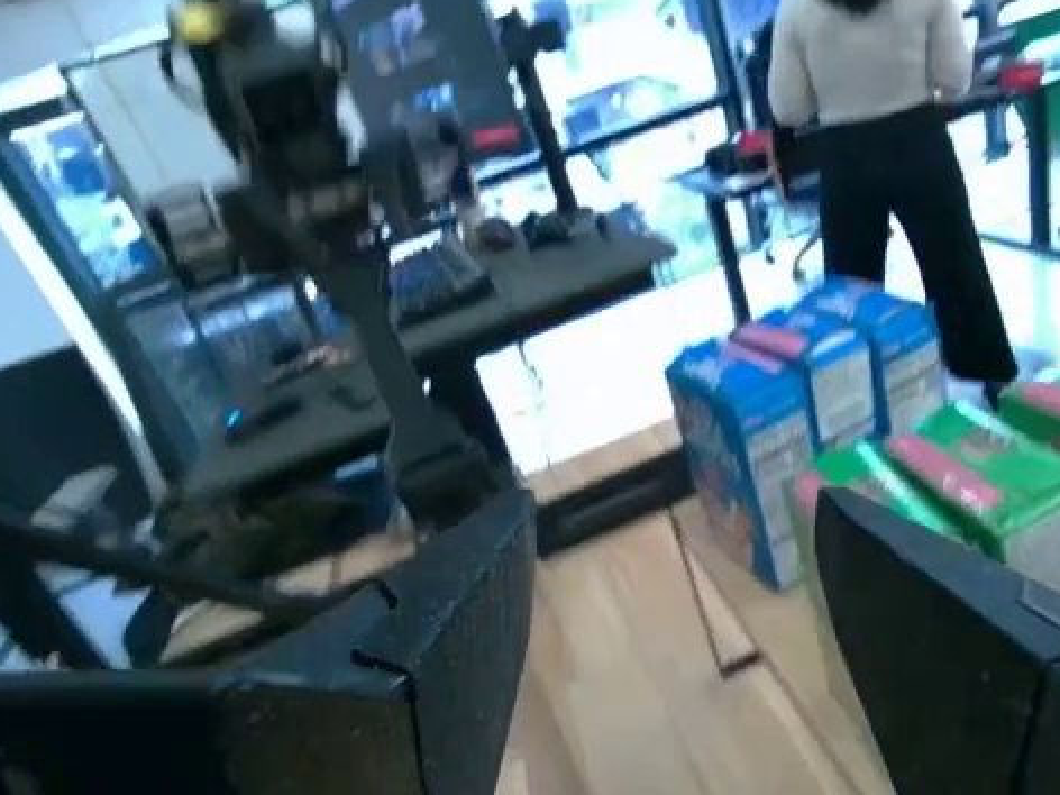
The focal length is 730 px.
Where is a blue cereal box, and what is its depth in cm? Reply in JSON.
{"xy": [739, 394], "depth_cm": 35.3}
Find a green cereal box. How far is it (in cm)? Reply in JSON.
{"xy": [854, 468], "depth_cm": 26.7}
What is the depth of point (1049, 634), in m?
0.062
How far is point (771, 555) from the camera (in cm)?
38.6
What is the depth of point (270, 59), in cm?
39.9
